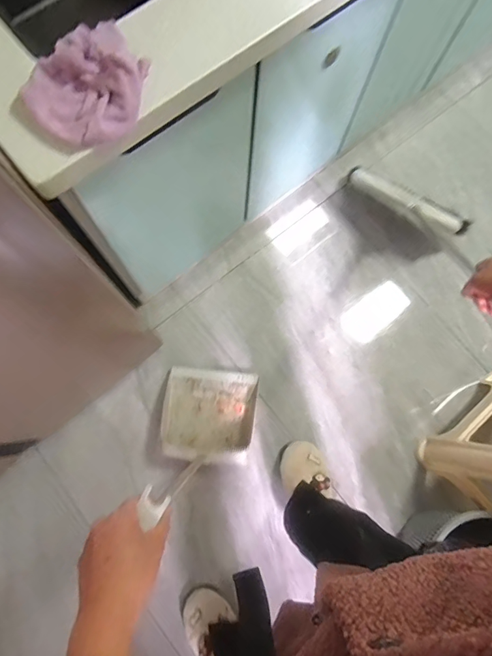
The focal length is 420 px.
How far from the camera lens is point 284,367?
1.316 meters

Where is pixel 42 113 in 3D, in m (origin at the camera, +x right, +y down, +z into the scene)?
(-0.274, -0.289, 0.564)

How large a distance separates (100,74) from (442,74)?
1436 mm

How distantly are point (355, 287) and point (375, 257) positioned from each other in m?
0.131

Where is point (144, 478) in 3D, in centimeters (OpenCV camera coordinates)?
(-30.1, 44.9, 124.6)

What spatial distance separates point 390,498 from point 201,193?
1095 mm

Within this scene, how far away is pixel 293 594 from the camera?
120.6cm

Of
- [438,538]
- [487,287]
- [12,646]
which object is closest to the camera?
[487,287]

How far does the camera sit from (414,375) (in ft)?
4.389

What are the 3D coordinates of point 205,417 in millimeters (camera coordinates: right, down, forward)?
(-123, 270, 1263)

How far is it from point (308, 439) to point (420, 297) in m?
0.591

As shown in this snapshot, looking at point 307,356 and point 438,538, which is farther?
point 307,356

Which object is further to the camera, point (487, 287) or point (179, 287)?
point (179, 287)

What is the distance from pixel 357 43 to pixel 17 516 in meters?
1.573

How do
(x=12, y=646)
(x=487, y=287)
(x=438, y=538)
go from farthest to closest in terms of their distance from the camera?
(x=12, y=646)
(x=438, y=538)
(x=487, y=287)

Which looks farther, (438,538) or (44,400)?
(44,400)

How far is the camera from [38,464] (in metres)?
1.239

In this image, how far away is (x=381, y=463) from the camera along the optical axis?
127.6 centimetres

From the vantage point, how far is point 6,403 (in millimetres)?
1246

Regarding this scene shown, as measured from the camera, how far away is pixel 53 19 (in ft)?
3.369

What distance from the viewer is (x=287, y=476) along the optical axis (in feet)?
3.888

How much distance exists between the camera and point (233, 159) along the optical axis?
128.7cm

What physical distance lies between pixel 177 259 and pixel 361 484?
2.977ft
